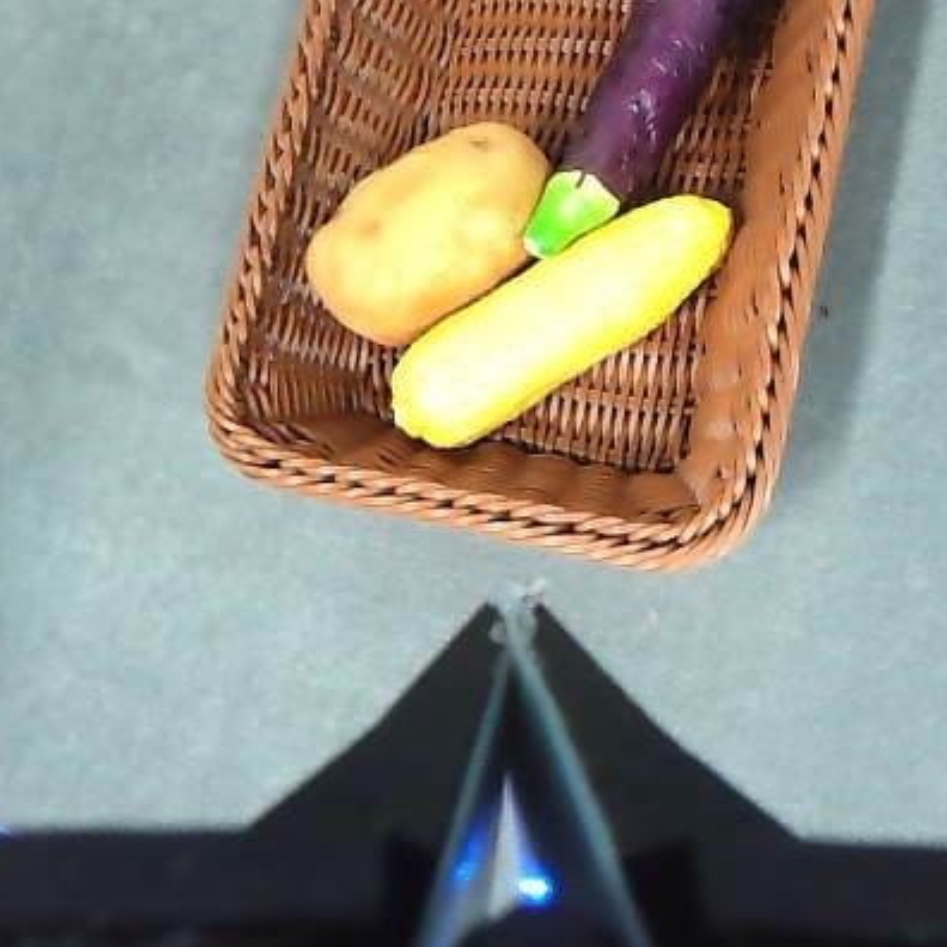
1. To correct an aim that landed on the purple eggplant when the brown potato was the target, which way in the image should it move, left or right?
left
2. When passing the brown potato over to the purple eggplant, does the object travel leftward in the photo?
no
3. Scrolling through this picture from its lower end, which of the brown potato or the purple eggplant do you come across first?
the brown potato
